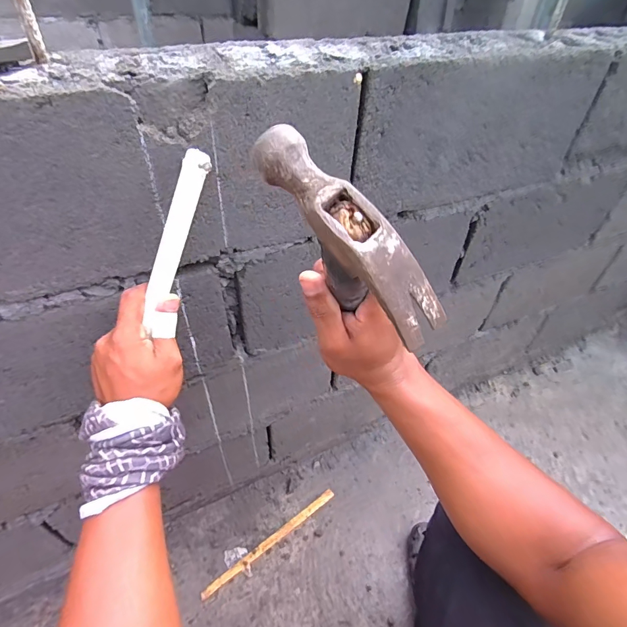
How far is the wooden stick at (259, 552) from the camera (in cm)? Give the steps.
Endpoints: (201, 599), (333, 493)
True span ≈ 36.8 cm
Span in pixels = sqrt((333 - 201)^2 + (599 - 493)^2) = 169 px
Focal length ≈ 390 px
Distance = focal length * true span / span in pixels = 390 * 36.8 / 169 = 84.9 cm
